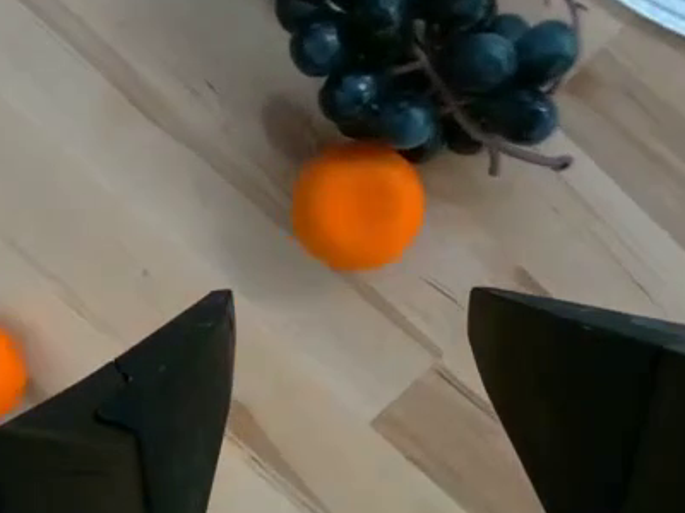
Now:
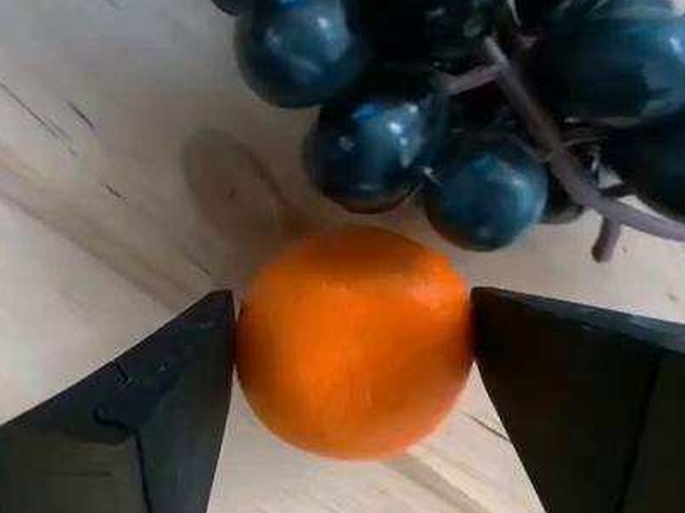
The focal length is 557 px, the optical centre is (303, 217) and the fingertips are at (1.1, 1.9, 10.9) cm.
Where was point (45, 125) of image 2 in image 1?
[192, 91]
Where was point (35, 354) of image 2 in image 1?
[178, 224]
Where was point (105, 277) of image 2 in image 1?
[218, 180]
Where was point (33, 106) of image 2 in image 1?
[187, 82]
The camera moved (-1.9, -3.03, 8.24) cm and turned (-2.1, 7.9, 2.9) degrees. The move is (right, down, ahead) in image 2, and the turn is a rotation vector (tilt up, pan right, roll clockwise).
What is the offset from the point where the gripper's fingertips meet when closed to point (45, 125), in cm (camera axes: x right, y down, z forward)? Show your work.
Same point in image 1: (192, 91)
Lens distortion: small
Without the rotation = (192, 91) rotated by (2.1, -7.9, -2.9) degrees = (101, 72)
Disparity in x = 101 - 45 = 56 px
Pixels from centre = 101 - 303 = -202 px
Depth = (focal length * move right - pixels from centre * move ahead) / disparity = (557 * (-1.9) - (-202) * 8.24) / 56 = (-1058.3 - (-1664.48)) / 56 = 606.18 / 56 = 10.8 cm
Right of the camera = (x - centre x) * depth / focal length = (45 - 303) * 10.8 / 557 = -5.0 cm
Down from the camera = (y - centre y) * depth / focal length = (125 - 217) * 10.8 / 557 = -1.8 cm
Offset = (right, down, depth) - fingertips = (-5.0, -1.8, 10.8) - (1.1, 1.9, 10.9) = (-6.1, -3.7, -0.1) cm
Is that point where the fingertips would close? no
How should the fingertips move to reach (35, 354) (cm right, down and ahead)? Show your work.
Same point in image 1: (178, 224)
Lens distortion: small
Without the rotation = (178, 224) rotated by (2.1, -7.9, -2.9) degrees = (94, 212)
Disparity in y = 212 - 354 = -142 px
Pixels from centre = 212 - 217 = -5 px
Depth = (focal length * move down - pixels from centre * move ahead) / disparity = (557 * (-3.03) - (-5) * 8.24) / (-142) = (-1687.71 - (-41.2)) / (-142) = -1646.51 / (-142) = 11.6 cm
Right of the camera = (x - centre x) * depth / focal length = (35 - 303) * 11.6 / 557 = -5.6 cm
Down from the camera = (y - centre y) * depth / focal length = (354 - 217) * 11.6 / 557 = 2.9 cm
Offset = (right, down, depth) - fingertips = (-5.6, 2.9, 11.6) - (1.1, 1.9, 10.9) = (-6.7, 1.0, 0.7) cm
Is that point where the fingertips would close? no
